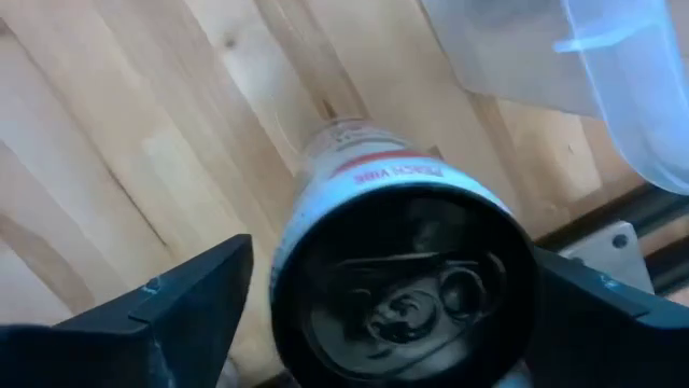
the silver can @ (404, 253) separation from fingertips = 2.8 centimeters
